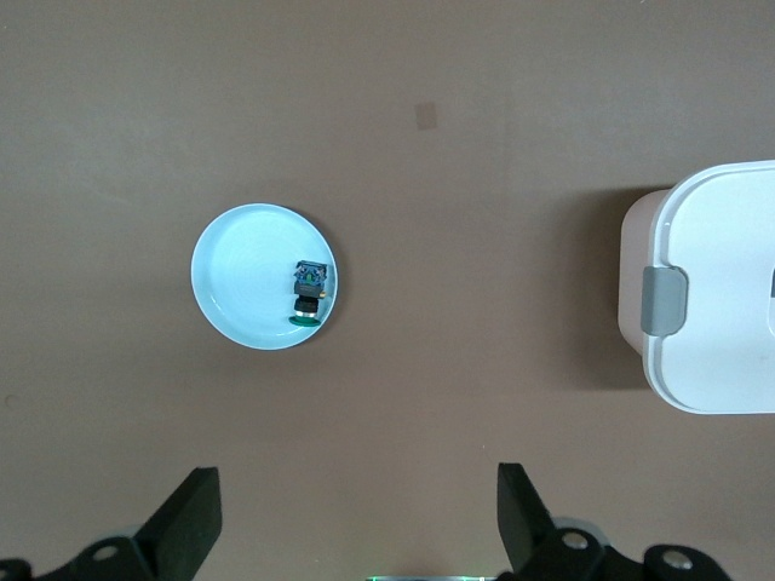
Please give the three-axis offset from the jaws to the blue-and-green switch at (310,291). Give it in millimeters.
Left: 89 mm, then up: 32 mm, then forward: 412 mm.

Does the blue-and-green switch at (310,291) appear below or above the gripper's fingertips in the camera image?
Above.

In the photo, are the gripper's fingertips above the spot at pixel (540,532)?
Yes.

